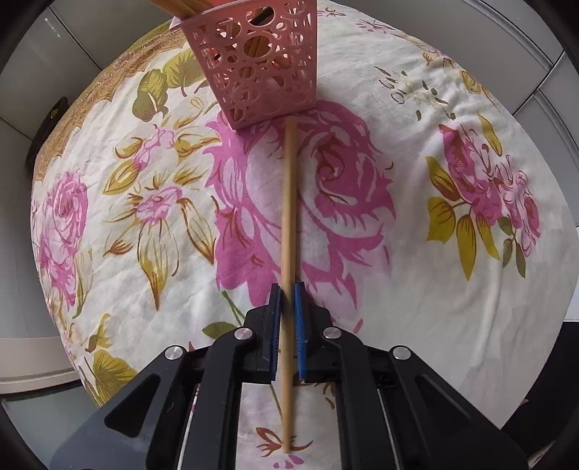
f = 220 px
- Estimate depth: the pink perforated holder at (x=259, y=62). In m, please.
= 0.098
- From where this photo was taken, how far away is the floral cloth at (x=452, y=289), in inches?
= 4.5
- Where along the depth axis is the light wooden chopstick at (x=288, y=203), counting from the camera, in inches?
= 5.4
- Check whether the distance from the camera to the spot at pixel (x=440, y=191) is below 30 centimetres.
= yes
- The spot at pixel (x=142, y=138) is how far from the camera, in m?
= 0.163
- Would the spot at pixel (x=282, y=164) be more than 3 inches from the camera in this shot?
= yes
